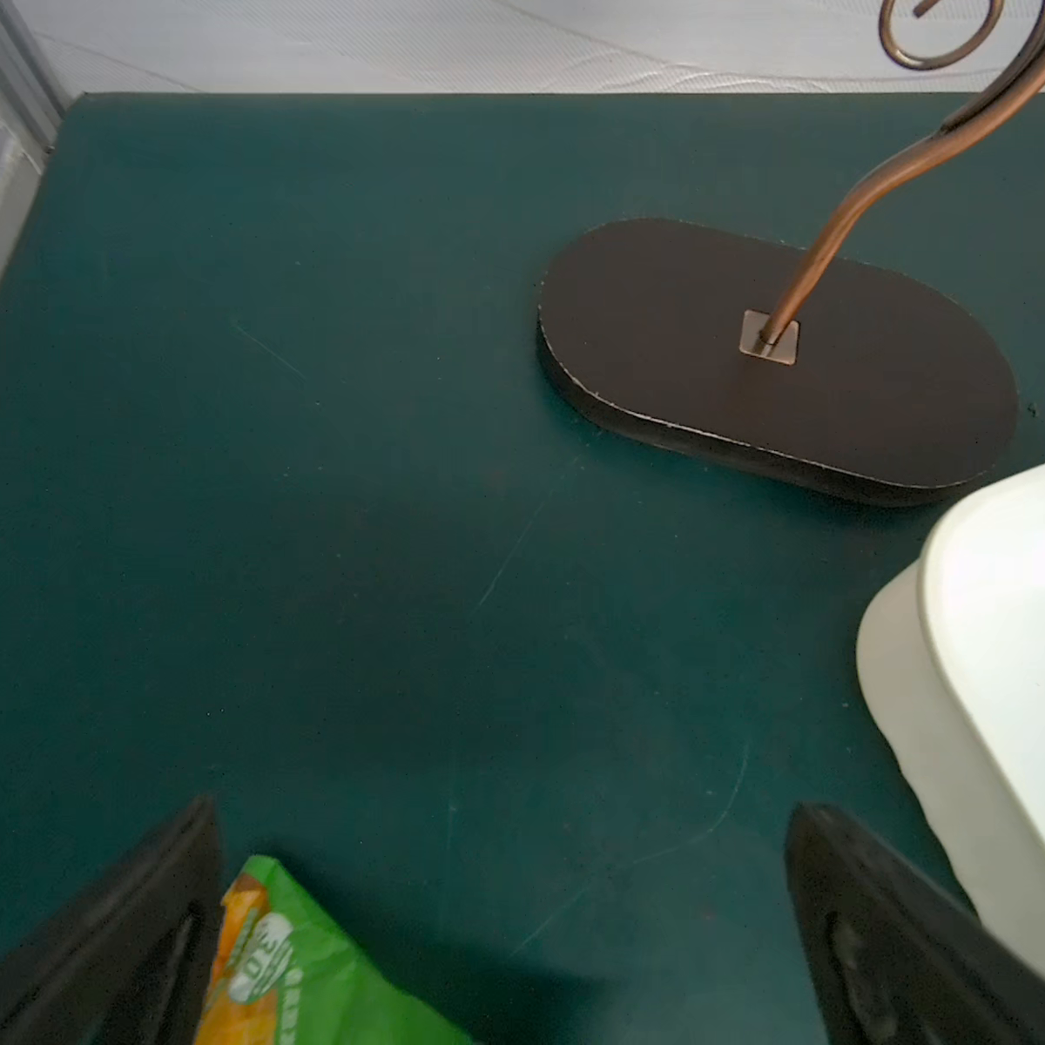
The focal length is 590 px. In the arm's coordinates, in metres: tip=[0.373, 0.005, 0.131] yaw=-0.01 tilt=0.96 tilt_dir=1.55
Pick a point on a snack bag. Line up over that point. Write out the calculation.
Snack bag: at (298, 985)
Where the gripper would land: (507, 841)
Gap right in the image: about -0.059 m
Gap up in the image: about -0.033 m
Image right, in the arm's axes = (cos(yaw), sin(yaw)) = (cos(-0.01), sin(-0.01)) = (1.000, -0.010)
Image up, in the arm's axes = (-sin(yaw), cos(yaw)) = (0.010, 1.000)
Move = gap right * image right + gap up * image up = -0.059 * (1.000, -0.010) + (-0.033) * (0.010, 1.000) = (-0.059, -0.032) m
Goal = tip + move = (0.373, 0.005) + (-0.059, -0.032) = (0.314, -0.027) m
Length of the move = sqrt((-0.059)^2 + (-0.032)^2) = 0.067 m
Lined up already (within 0.02 m)? 0.067 >= 0.02, so no
